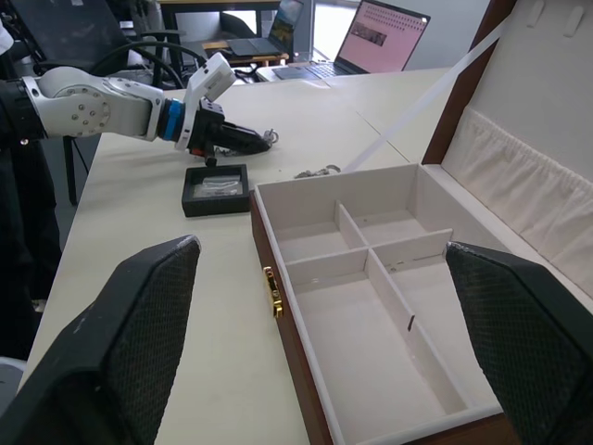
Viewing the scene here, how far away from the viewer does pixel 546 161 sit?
0.25m

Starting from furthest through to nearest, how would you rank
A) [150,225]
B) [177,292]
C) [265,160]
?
[265,160] → [150,225] → [177,292]

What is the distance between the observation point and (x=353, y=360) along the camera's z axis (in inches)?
9.44

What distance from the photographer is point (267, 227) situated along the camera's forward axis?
26.8 centimetres

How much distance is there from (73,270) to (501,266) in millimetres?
335

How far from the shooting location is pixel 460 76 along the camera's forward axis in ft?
1.01

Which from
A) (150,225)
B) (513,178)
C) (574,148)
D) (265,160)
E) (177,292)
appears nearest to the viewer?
(177,292)

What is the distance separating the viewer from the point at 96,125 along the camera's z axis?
1.233 ft

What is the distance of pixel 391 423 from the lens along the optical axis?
0.682ft

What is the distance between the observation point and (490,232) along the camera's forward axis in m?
0.27

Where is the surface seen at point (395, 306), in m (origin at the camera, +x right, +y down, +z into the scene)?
(0.072, 0.060, 0.257)

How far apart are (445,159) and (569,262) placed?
14.5cm

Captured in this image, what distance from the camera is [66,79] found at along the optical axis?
35.0cm

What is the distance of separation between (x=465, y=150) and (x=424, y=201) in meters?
0.06

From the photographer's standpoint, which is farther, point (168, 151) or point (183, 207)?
point (168, 151)

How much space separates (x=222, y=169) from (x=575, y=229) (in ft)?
1.07

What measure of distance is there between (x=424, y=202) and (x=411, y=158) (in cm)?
14.4

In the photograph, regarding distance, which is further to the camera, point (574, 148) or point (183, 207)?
point (183, 207)

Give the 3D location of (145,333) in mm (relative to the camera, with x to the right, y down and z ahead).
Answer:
(-27, 20, 66)

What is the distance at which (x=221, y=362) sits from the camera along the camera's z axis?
0.801ft

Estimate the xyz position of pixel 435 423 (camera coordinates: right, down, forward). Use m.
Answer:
(0.064, 0.091, 0.162)

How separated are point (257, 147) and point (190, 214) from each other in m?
0.14

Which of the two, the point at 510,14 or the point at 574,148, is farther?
the point at 510,14
